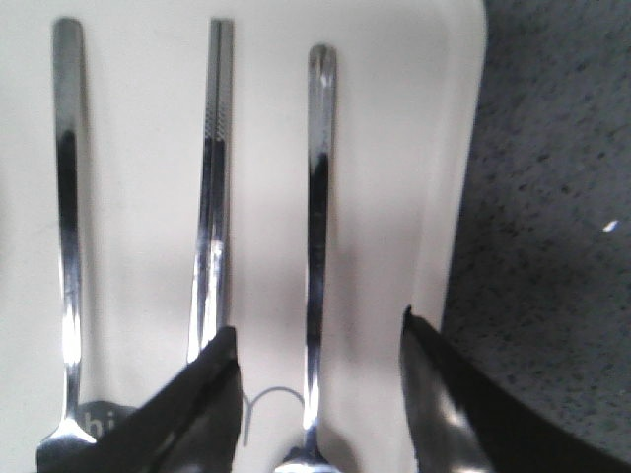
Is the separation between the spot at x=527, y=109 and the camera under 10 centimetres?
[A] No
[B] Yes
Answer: [A] No
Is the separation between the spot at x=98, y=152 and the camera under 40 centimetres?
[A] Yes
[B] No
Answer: [A] Yes
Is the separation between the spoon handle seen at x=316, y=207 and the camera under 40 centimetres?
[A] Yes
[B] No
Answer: [A] Yes
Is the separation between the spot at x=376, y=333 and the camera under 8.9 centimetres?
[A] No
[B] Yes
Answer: [A] No
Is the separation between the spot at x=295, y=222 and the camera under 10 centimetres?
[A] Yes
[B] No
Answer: [B] No
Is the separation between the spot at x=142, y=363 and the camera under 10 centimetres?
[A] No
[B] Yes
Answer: [A] No
